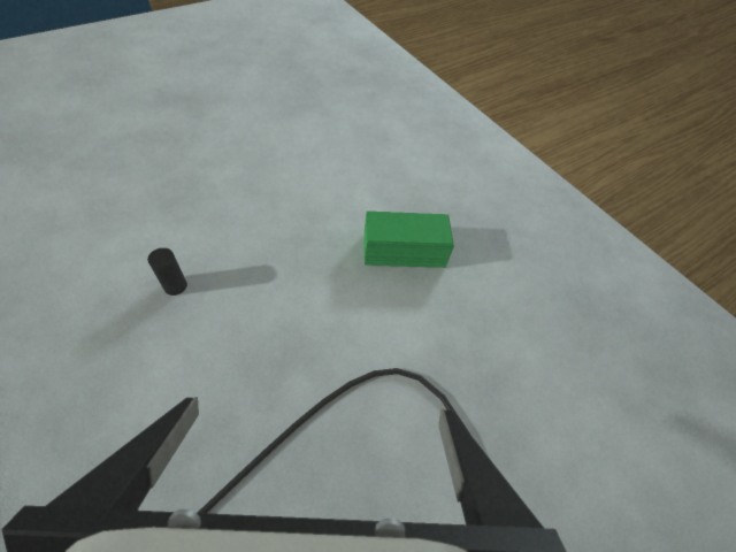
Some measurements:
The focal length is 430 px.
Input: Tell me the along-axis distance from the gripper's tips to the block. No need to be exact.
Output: 17 cm.
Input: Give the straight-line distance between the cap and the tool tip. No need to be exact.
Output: 17 cm.
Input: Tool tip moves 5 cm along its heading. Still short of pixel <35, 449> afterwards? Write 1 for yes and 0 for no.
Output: 1
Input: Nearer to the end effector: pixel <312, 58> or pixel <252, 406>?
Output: Pixel <252, 406>.
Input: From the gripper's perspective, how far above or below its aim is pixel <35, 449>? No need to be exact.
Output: Down by 7 cm.
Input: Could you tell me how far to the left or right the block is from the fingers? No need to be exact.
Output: Right by 4 cm.
